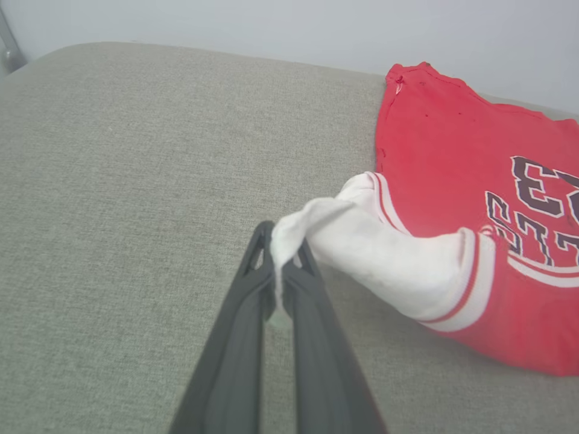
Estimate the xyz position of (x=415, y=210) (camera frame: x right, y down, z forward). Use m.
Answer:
(0.101, -0.005, 0.236)

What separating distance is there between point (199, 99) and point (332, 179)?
178 mm

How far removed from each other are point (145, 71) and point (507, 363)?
1.484 feet

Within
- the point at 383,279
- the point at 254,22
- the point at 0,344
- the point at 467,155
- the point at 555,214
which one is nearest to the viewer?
the point at 383,279

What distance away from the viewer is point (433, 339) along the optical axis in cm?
18.4

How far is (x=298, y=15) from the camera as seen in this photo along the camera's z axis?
558mm

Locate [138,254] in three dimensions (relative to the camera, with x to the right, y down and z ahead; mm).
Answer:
(-98, 24, 194)

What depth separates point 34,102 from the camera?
296 millimetres

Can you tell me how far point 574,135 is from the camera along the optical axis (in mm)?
358

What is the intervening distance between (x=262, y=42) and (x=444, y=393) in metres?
0.647

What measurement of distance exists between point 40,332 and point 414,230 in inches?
9.67

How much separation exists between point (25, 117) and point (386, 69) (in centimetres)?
61.4

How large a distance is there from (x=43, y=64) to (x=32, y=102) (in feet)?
0.404

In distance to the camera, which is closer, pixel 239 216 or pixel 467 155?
pixel 239 216

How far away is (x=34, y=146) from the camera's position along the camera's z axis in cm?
24.7

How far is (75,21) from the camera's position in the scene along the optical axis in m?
0.601

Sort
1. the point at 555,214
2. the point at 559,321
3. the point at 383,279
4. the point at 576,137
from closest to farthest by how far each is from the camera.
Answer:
1. the point at 383,279
2. the point at 559,321
3. the point at 555,214
4. the point at 576,137

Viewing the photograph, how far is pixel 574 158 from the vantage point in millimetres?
323

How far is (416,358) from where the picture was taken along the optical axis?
6.97 inches

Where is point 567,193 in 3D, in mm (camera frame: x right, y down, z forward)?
(271, -23, 276)

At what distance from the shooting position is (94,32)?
61.4 cm

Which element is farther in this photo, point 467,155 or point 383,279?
point 467,155

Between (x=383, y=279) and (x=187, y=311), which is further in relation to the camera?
(x=187, y=311)
